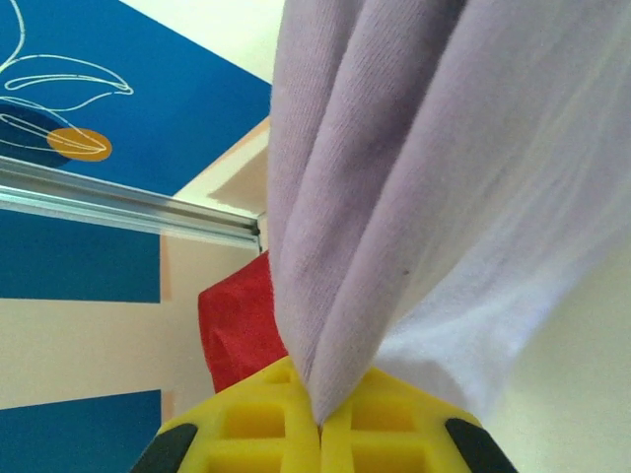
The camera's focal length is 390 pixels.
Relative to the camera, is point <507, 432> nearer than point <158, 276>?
yes
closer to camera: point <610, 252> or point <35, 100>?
point <610, 252>
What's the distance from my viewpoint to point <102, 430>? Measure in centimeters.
41.2 cm
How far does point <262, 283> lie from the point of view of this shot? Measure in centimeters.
38.9 cm
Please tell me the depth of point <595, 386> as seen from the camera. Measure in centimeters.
28.1 cm
